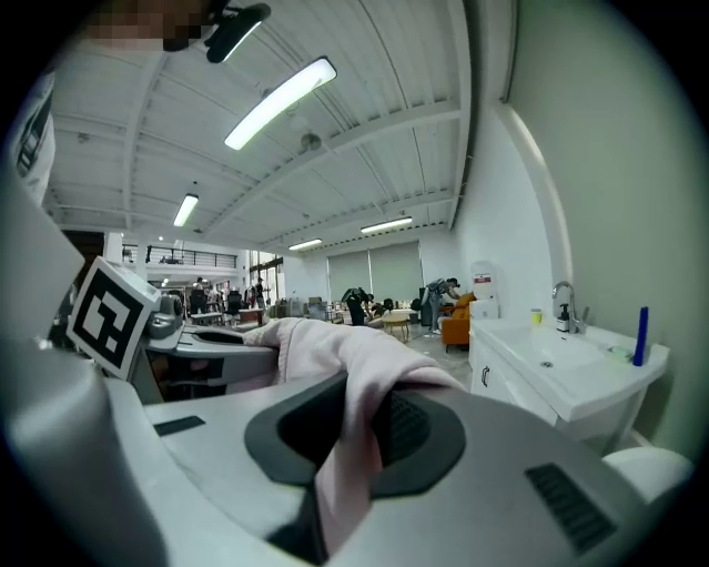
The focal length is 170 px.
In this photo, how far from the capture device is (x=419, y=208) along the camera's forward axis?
3.47 metres

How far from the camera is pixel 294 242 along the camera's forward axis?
4.46 metres

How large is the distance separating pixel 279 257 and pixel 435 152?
4.72m

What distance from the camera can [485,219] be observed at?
176.2 cm

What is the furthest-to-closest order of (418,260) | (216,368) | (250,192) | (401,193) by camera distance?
(418,260) > (401,193) > (250,192) > (216,368)

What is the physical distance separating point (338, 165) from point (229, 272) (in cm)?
493.3

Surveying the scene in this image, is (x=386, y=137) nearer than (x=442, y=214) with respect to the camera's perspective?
Yes

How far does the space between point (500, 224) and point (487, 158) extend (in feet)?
2.40

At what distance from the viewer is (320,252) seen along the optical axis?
508.6 centimetres

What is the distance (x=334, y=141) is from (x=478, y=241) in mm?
2433

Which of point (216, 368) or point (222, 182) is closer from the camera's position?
point (216, 368)

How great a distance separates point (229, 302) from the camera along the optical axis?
453.0 cm

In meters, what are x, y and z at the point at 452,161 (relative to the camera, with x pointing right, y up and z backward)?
(1.450, 1.859, -1.992)

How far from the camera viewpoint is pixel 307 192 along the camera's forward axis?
273.7 centimetres

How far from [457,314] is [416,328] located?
4.791 ft

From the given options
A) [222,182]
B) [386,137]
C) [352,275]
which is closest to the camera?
[386,137]

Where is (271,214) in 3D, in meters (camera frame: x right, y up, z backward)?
(-1.798, 1.495, -3.293)

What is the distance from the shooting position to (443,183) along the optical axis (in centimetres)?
258.7

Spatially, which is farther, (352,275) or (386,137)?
(352,275)

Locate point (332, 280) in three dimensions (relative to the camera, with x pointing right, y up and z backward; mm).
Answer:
(-707, 105, -5295)

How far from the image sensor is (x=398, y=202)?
321.9 cm

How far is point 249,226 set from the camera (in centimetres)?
365.4

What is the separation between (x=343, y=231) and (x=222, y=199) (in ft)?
9.69
